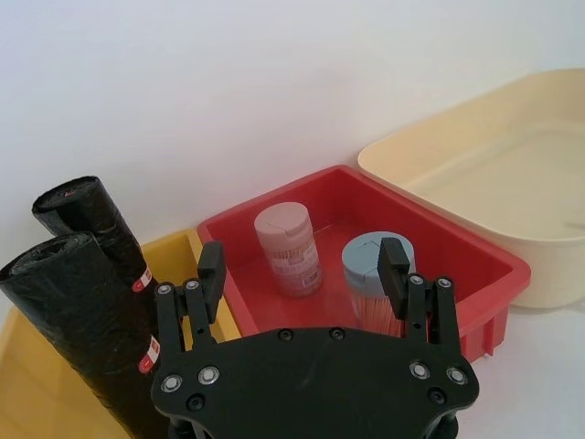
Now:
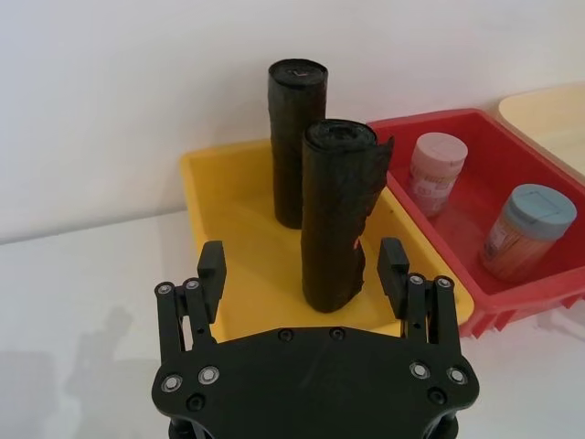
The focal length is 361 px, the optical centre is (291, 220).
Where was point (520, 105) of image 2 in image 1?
[387, 149]
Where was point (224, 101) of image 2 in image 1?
[31, 239]
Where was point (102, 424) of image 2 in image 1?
out of view
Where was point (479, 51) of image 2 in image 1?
[310, 114]
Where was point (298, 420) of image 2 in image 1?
on the gripper
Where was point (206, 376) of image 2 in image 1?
on the gripper
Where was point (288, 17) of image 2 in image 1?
[67, 143]
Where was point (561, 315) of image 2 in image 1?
hidden
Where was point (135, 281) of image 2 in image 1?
out of view
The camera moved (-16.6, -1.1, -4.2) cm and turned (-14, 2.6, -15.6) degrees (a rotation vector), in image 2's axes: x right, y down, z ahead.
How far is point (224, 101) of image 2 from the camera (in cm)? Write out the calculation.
Same point in image 1: (31, 239)
Lens distortion: small
With the camera's turn undone = (31, 239) rotated by (14, -2.6, 15.6) degrees = (11, 70)
Parallax in x = 11 − 224 = -213 px
Pixels from centre = 11 − 291 = -280 px
Depth = (focal length × move right − pixels from centre × move ahead) / parallax = (361 × (-16.6) − (-280) × (-4.2)) / (-213) = (-5992.6 − 1176) / (-213) = -7168.6 / (-213) = 33.7 cm
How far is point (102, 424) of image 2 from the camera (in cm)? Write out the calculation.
Same point in image 1: out of view, so can't triangulate
Depth by eye ≈ 24.4 cm
